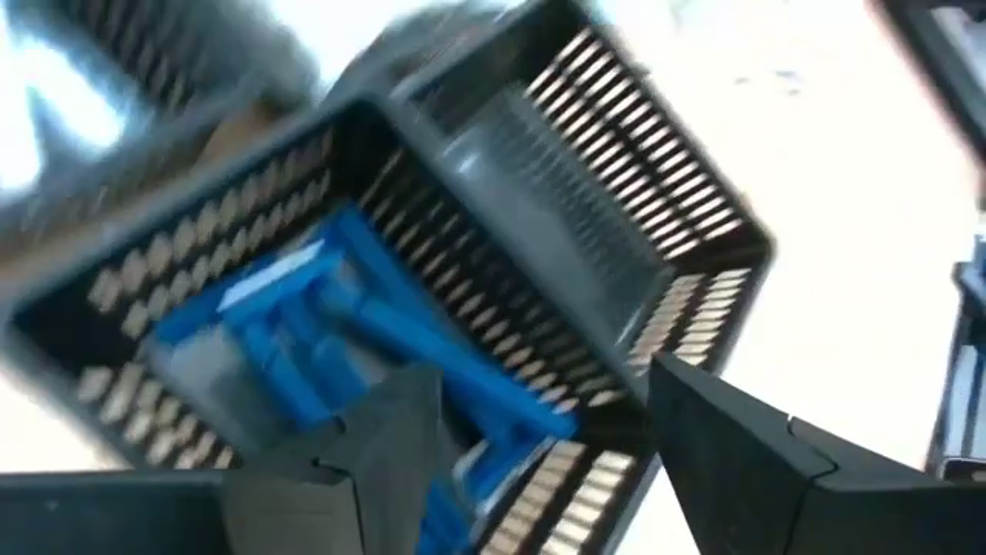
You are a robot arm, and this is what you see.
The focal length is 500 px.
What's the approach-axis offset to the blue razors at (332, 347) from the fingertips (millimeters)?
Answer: ~46 millimeters
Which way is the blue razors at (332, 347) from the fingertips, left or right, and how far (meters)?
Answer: 0.063 meters to the left
